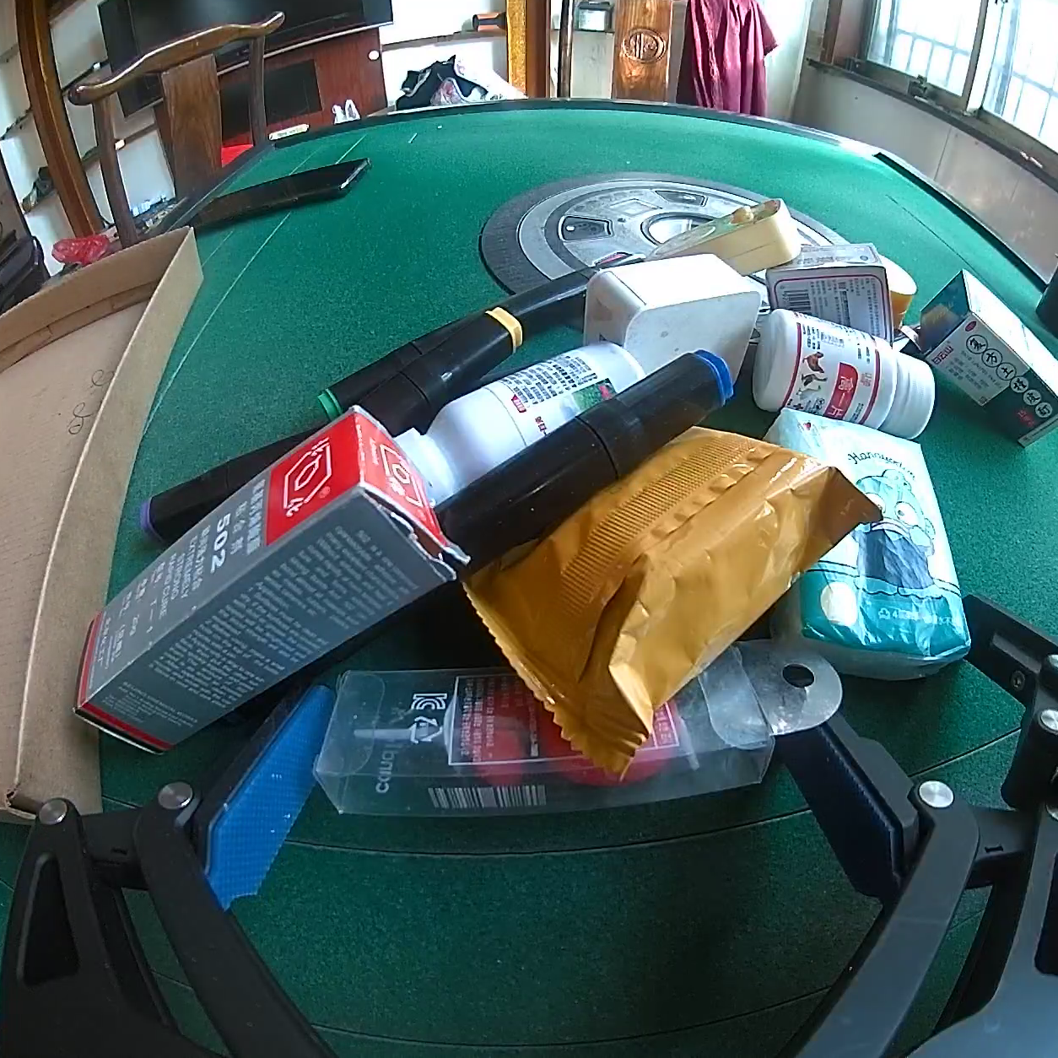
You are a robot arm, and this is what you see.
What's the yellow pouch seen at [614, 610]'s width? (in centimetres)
About 4.0 centimetres across.
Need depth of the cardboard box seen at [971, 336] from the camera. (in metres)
Its depth is about 0.157 metres.
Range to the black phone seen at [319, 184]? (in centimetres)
About 30.1 centimetres from the camera.
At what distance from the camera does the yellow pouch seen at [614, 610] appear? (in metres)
0.089 metres, roughly.
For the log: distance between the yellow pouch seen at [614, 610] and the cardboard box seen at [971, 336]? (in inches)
They're about 8.0 inches apart.
